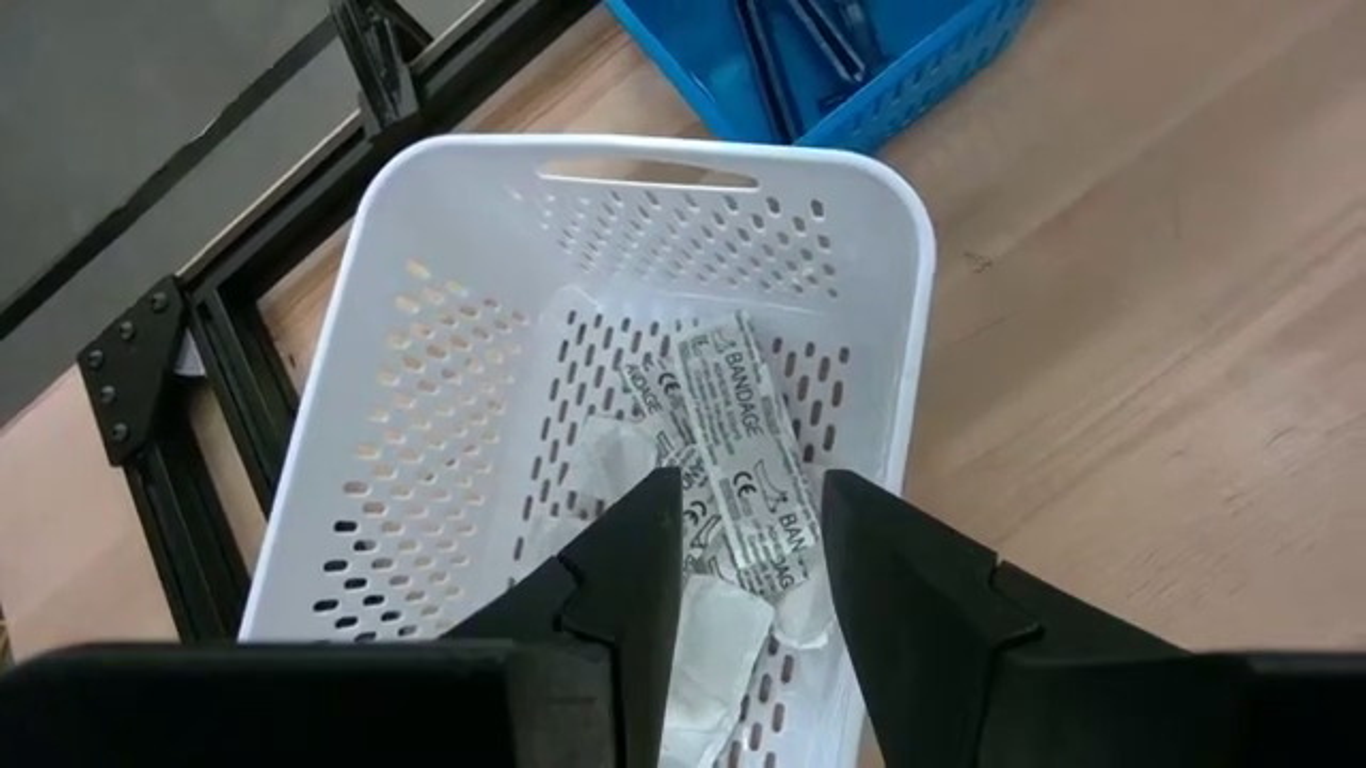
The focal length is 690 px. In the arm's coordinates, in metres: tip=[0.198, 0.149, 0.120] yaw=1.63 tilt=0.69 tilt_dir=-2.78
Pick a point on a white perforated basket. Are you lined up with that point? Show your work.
White perforated basket: pixel (427, 427)
Spot straight below the gripper: (805, 556)
Error right in the picture ≈ -0.113 m
Error up in the picture ≈ 0.039 m
Picture right, in the arm's axes = (cos(yaw), sin(yaw)) = (cos(1.63), sin(1.63)) = (-0.059, 0.998)
Picture up, in the arm's axes = (-sin(yaw), cos(yaw)) = (-0.998, -0.059)
Move = error right · picture right + error up · picture up = -0.113 · (-0.059, 0.998) + 0.039 · (-0.998, -0.059) = (-0.032, -0.115) m
New position = tip + move = (0.198, 0.149) + (-0.032, -0.115) = (0.166, 0.034) m
Distance to move = √((-0.032)² + (-0.115)²) = 0.119 m
Lined up (within 0.02 m)? 0.119 ≥ 0.02, so no
